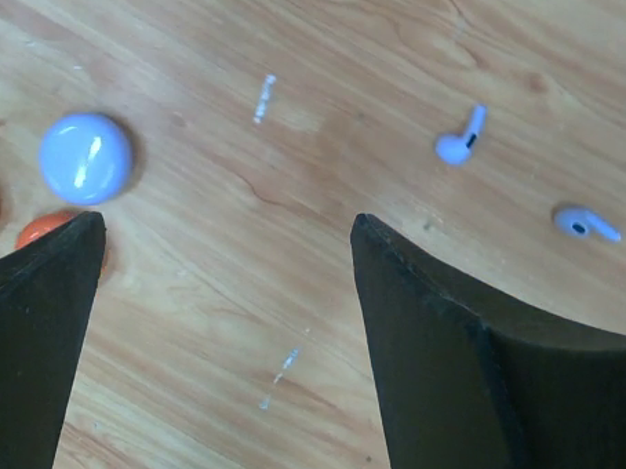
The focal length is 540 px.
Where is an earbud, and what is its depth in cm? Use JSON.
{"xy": [454, 148], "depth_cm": 26.3}
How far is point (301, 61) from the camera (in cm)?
27.8
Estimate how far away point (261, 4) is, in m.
0.28
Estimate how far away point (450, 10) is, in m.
0.27
